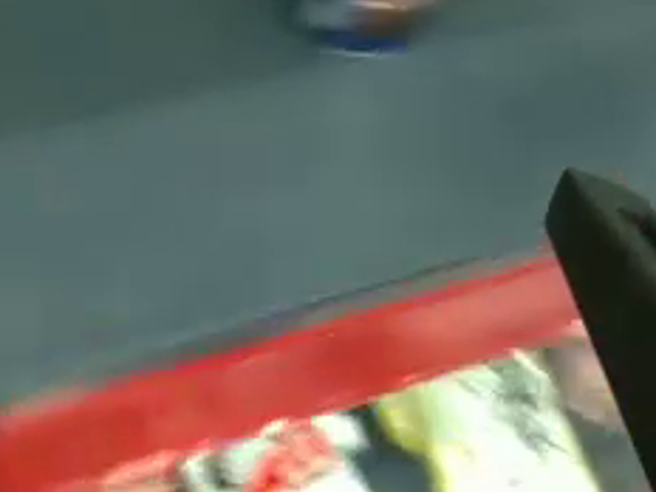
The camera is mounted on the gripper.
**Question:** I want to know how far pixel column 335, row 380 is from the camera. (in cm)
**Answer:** 37.9 cm.

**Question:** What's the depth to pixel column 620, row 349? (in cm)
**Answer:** 12.0 cm.

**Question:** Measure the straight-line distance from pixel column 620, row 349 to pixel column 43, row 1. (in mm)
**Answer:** 444 mm.

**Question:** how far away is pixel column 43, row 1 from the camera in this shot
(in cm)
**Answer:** 49.2 cm.

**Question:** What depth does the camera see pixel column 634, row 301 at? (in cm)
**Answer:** 11.6 cm.

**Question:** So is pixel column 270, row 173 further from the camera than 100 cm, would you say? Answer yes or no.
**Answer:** No.

